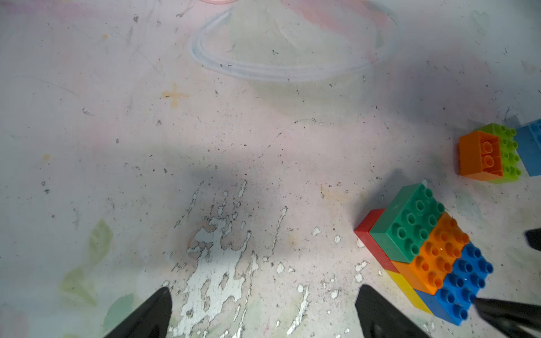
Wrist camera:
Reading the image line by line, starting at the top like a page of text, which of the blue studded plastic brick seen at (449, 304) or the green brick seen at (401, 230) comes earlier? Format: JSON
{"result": "the green brick"}
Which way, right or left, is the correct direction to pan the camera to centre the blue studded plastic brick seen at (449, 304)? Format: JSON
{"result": "right"}
